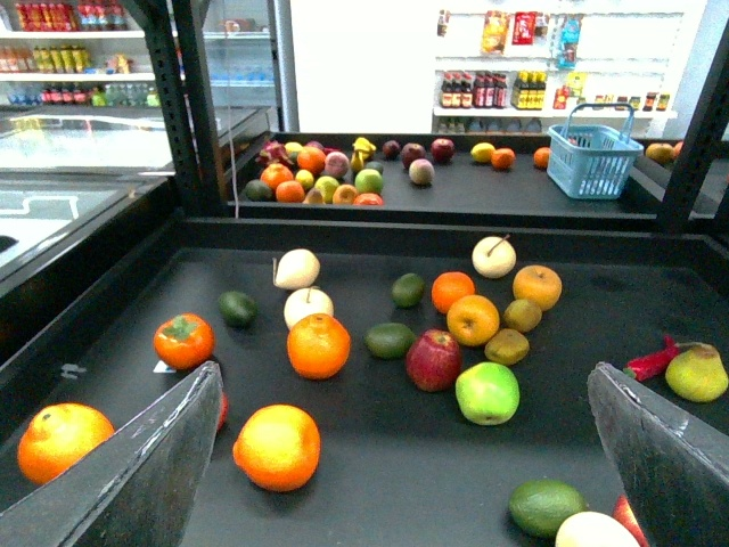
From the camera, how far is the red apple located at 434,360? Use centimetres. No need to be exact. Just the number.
64

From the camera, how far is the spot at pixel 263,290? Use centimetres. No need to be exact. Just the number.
92

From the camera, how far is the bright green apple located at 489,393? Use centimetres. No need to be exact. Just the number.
59

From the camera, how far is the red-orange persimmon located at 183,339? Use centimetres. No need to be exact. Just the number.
68

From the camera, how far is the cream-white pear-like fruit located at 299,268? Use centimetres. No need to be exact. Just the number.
89

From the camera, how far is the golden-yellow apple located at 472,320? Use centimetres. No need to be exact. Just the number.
74

